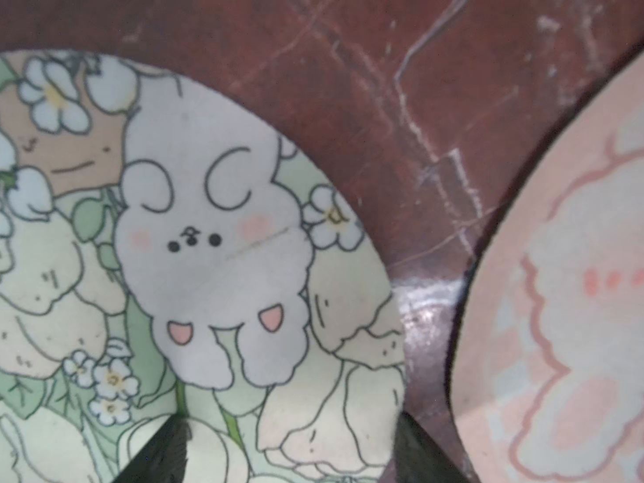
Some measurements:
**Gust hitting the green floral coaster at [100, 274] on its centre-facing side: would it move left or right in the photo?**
left

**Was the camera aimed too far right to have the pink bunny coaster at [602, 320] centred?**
no

